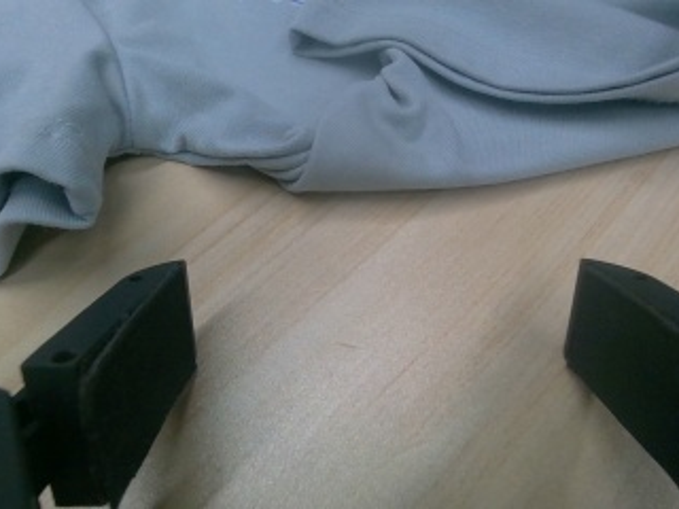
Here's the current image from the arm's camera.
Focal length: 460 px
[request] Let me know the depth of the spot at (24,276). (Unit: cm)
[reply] 11.1 centimetres.
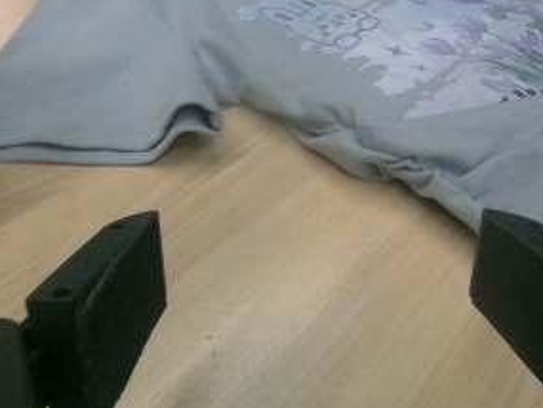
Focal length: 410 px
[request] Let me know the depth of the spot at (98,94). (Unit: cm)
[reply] 20.9 centimetres.
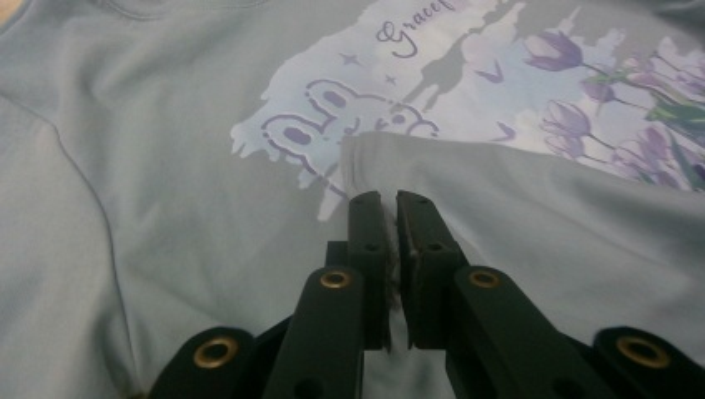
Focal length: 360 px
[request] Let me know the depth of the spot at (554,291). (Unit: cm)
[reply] 11.4 centimetres.
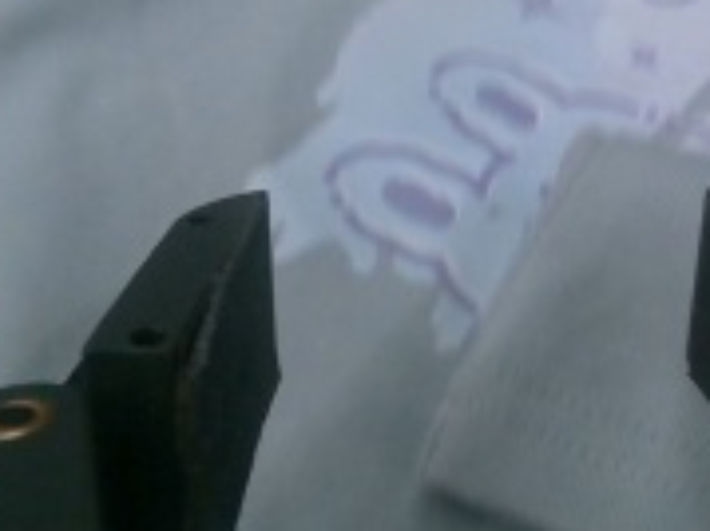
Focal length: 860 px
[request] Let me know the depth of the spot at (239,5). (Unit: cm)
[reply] 17.8 centimetres.
